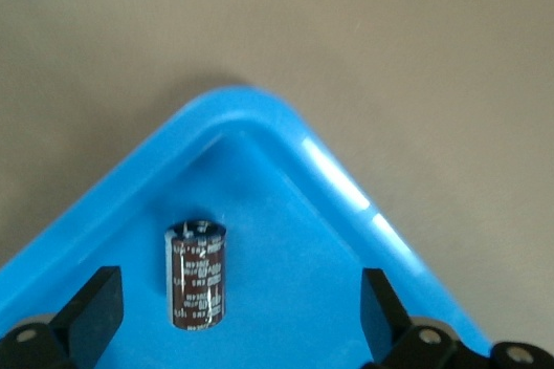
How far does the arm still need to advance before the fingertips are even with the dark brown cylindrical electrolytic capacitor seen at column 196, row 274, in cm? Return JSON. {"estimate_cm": 3}
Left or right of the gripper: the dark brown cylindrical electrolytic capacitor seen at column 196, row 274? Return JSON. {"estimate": "left"}
